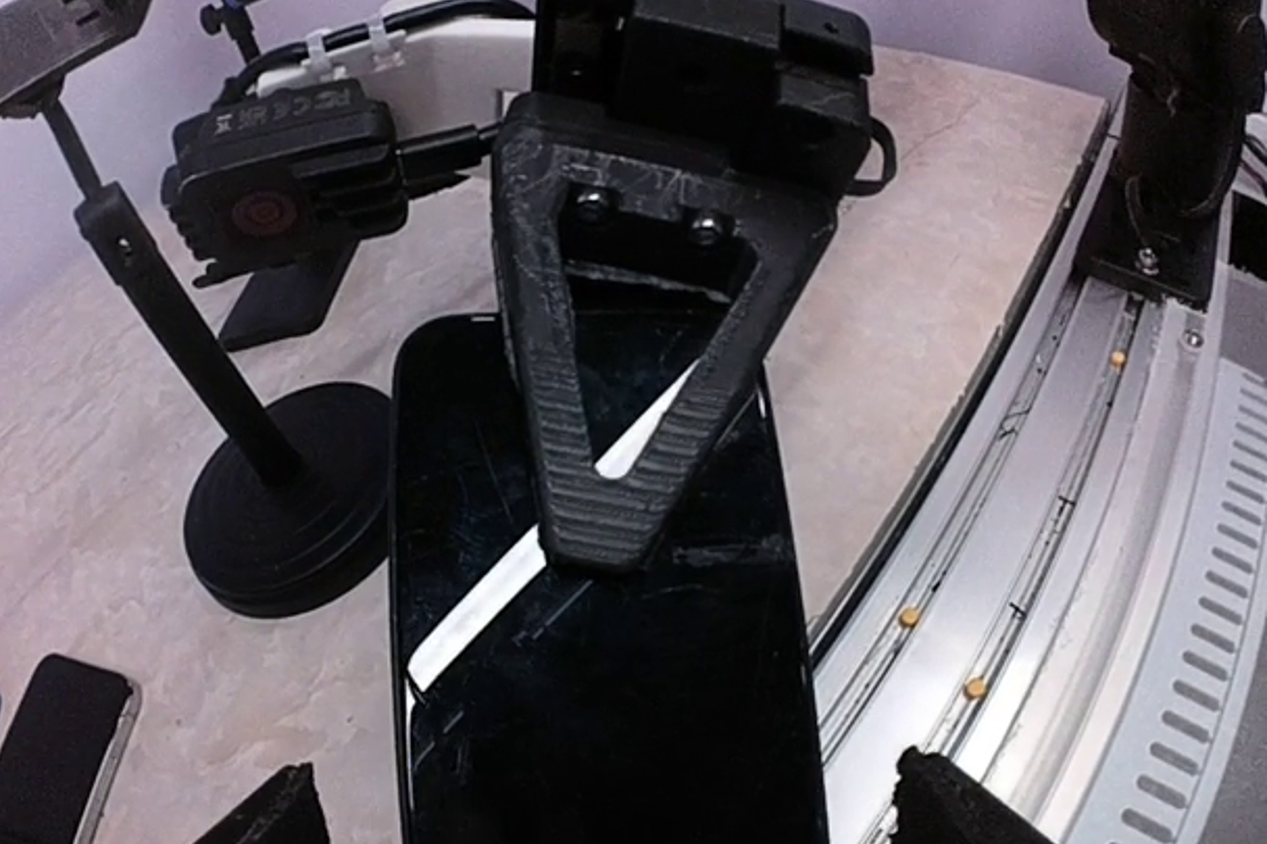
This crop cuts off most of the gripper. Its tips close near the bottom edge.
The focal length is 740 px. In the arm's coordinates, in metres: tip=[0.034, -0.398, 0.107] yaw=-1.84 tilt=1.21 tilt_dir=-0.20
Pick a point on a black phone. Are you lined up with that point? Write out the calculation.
Black phone: at (601, 753)
Where the gripper would land, going straight down: (623, 824)
Offset right in the image ≈ -0.003 m
Offset up in the image ≈ 0.011 m
Image right, in the arm's axes = (cos(yaw), sin(yaw)) = (cos(-1.84), sin(-1.84)) = (-0.266, -0.964)
Image up, in the arm's axes = (-sin(yaw), cos(yaw)) = (0.964, -0.266)
Move = offset right · image right + offset up · image up = -0.003 · (-0.266, -0.964) + 0.011 · (0.964, -0.266) = (0.011, 0.000) m
Goal = tip + move = (0.034, -0.398) + (0.011, 0.000) = (0.045, -0.398) m
Distance to move = √(0.011² + 0.000²) = 0.011 m
Lined up (within 0.02 m)? 0.011 < 0.02, so yes
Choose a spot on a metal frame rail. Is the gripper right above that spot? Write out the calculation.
Metal frame rail: at (1101, 567)
Where the gripper would land, going straight down: (623, 824)
Offset right in the image ≈ 0.143 m
Offset up in the image ≈ 0.075 m
Image right, in the arm's axes = (cos(yaw), sin(yaw)) = (cos(-1.84), sin(-1.84)) = (-0.266, -0.964)
Image up, in the arm's axes = (-sin(yaw), cos(yaw)) = (0.964, -0.266)
Move = offset right · image right + offset up · image up = 0.143 · (-0.266, -0.964) + 0.075 · (0.964, -0.266) = (0.034, -0.158) m
Goal = tip + move = (0.034, -0.398) + (0.034, -0.158) = (0.068, -0.556) m
Distance to move = √(0.034² + (-0.158)²) = 0.162 m
Lined up (within 0.02 m)? 0.162 ≥ 0.02, so no
